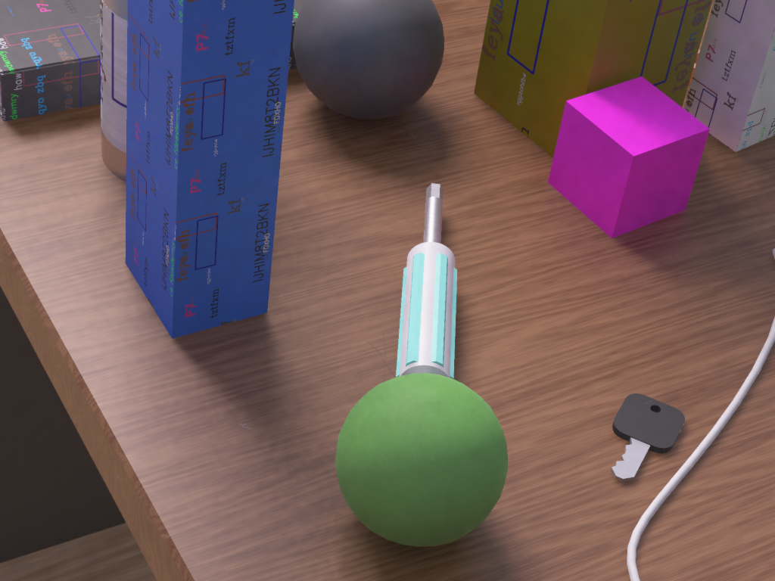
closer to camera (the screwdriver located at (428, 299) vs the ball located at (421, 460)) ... the ball
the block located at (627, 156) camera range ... 64.8 centimetres
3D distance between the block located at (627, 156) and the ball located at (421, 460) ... 20.5 centimetres
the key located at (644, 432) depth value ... 58.3 centimetres
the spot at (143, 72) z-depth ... 55.0 centimetres
